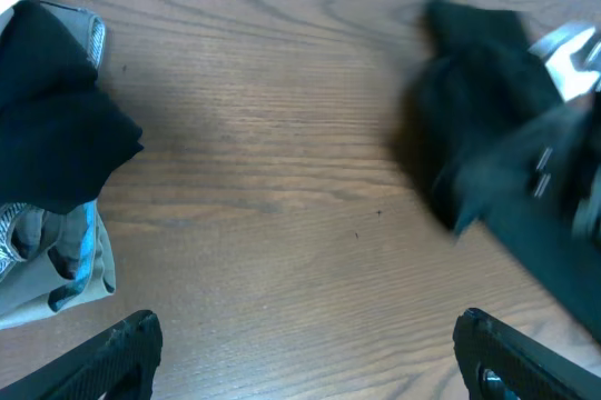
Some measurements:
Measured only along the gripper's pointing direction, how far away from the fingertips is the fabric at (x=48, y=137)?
Around 13.3 centimeters forward.
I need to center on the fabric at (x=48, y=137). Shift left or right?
From what I can see, left.
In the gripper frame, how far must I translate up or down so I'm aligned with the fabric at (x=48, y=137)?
Estimate: 1.3 centimeters up.
